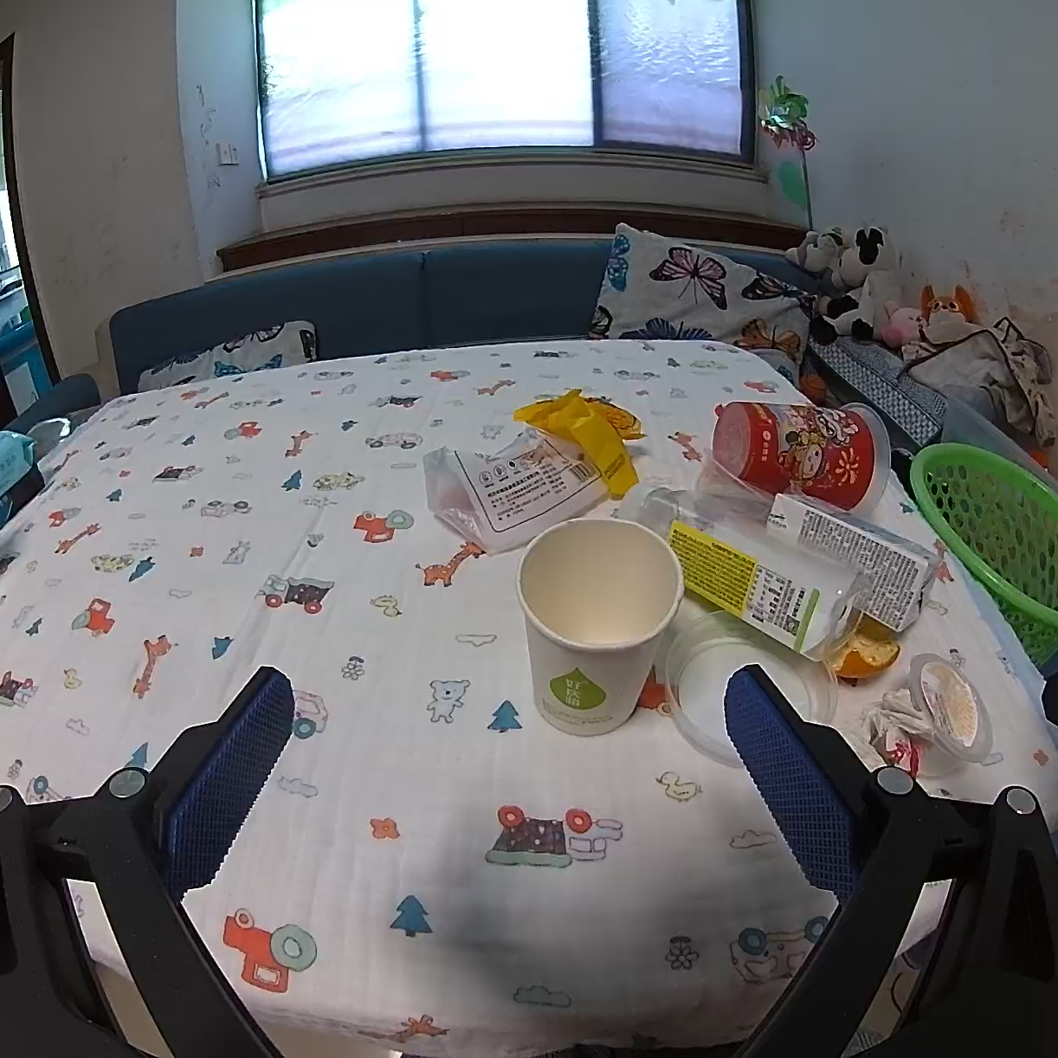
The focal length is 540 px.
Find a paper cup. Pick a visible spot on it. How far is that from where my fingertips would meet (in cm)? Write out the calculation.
Where the fingertips would meet: at (503, 661), depth ≈ 13.1 cm
Paper cup: at (599, 587), depth ≈ 23.9 cm
Ahead = object depth - fingertip depth = 23.9 - 13.1 = 10.8 cm
Right of the fingertips ≈ 4.3 cm
Down from the fingertips ≈ -0.5 cm
Straight-line distance = √(ahead² + right² + down²) = √(10.8² + 4.3² + (-0.5)²) = 11.6 cm
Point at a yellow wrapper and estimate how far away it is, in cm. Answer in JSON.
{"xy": [570, 418], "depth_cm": 36.3}
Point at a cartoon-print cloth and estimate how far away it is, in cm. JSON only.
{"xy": [441, 876], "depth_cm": 18.3}
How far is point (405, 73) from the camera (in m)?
1.503
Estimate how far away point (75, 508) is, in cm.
41.8
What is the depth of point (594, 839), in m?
0.194
